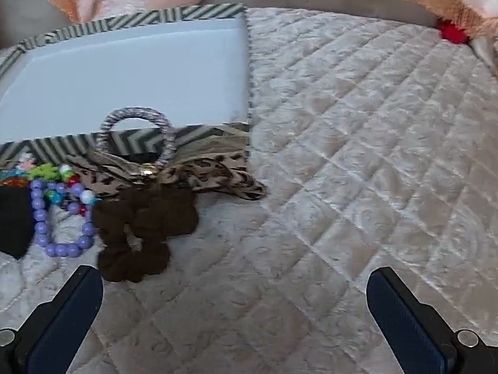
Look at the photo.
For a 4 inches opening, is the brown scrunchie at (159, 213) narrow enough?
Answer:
yes
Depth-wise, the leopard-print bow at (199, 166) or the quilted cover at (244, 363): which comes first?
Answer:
the quilted cover
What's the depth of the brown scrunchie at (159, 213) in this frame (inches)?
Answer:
approximately 7.3 inches
